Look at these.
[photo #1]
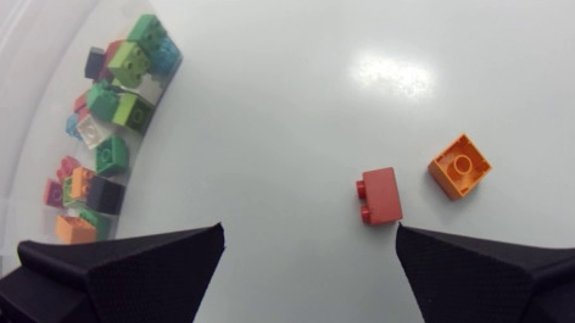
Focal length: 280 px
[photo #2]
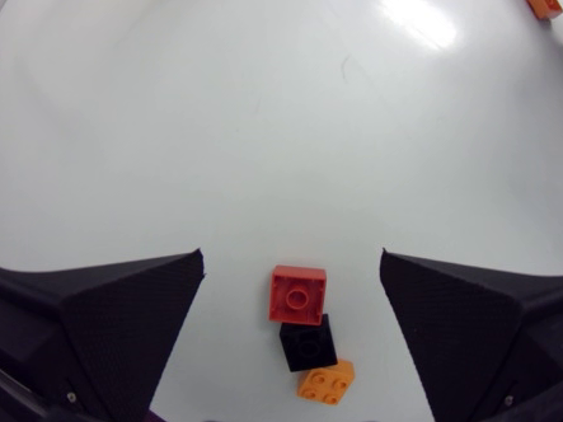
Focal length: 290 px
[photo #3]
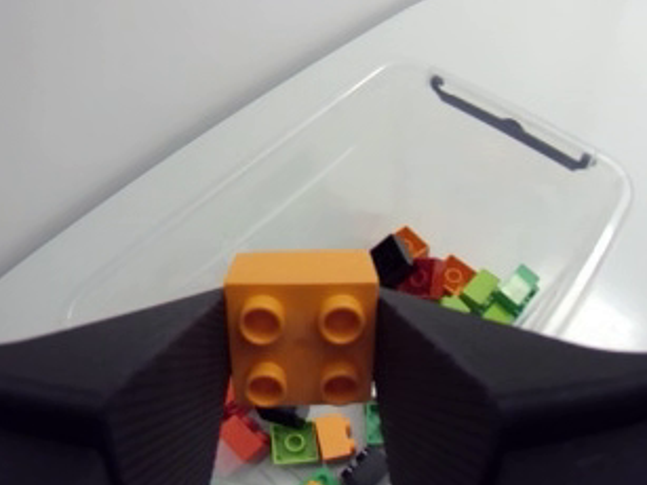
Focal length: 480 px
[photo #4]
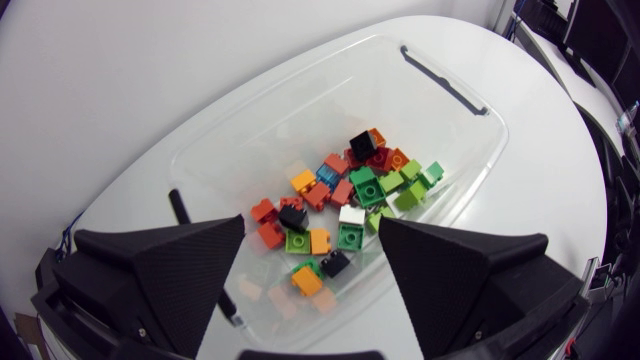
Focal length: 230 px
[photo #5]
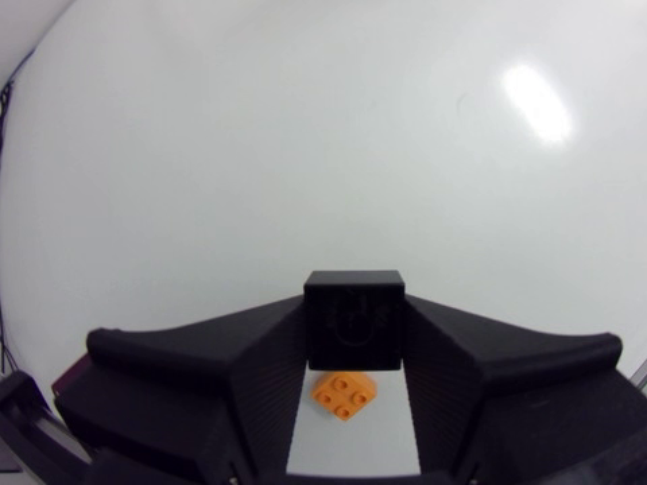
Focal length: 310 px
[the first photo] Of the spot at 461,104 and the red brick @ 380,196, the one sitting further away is the spot at 461,104.
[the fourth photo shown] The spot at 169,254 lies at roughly five centimetres from the camera.
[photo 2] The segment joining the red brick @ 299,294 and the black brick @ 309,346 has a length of four centimetres.
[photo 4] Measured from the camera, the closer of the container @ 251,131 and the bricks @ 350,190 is the container.
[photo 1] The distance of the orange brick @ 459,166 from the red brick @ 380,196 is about six centimetres.
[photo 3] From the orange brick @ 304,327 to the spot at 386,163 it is twenty-seven centimetres.
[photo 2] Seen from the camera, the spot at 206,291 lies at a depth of twenty centimetres.
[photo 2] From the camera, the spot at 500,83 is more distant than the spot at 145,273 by eight centimetres.
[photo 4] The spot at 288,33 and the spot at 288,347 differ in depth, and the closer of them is the spot at 288,347.
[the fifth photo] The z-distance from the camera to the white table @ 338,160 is twenty centimetres.
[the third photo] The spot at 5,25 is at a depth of thirty-two centimetres.
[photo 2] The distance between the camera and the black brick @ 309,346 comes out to seventeen centimetres.
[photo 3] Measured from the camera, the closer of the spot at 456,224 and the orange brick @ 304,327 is the orange brick @ 304,327.
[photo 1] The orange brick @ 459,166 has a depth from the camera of sixteen centimetres.
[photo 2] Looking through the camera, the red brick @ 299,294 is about seventeen centimetres away.
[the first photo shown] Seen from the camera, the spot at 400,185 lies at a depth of eighteen centimetres.
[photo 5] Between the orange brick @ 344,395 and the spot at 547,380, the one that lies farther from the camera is the orange brick @ 344,395.
